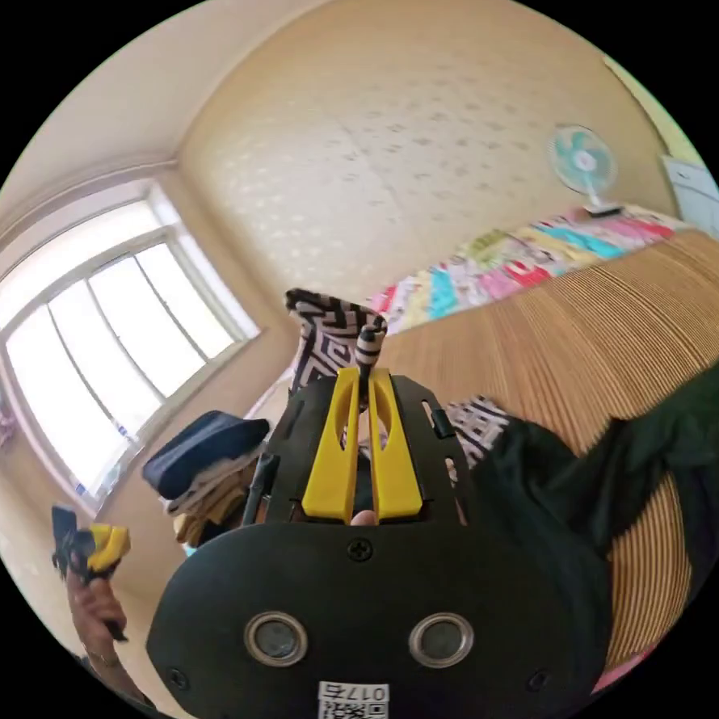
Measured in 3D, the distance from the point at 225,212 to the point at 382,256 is 1.90 m.
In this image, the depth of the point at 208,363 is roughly 1.94 m.
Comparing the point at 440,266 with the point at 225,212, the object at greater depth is the point at 225,212.
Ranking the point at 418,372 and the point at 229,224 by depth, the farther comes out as the point at 229,224.
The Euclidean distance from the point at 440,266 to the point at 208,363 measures 2.27 m.
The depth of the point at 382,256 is 1.92 m.
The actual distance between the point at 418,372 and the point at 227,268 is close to 2.41 m.
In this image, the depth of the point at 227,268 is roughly 2.17 m.
